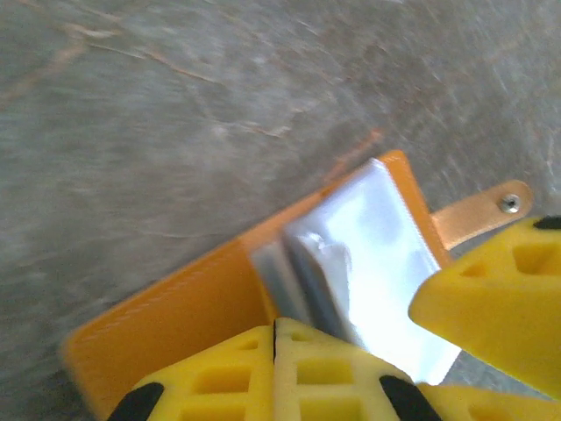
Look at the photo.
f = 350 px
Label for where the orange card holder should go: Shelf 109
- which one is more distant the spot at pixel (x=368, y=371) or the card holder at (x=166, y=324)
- Depth comparison of the spot at pixel (x=368, y=371) and the card holder at (x=166, y=324): the farther is the card holder at (x=166, y=324).
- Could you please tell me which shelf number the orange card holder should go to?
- The orange card holder should go to shelf 109.
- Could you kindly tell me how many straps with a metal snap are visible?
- There is one strap with a metal snap.
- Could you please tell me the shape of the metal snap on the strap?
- Small and round
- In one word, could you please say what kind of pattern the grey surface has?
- Veined
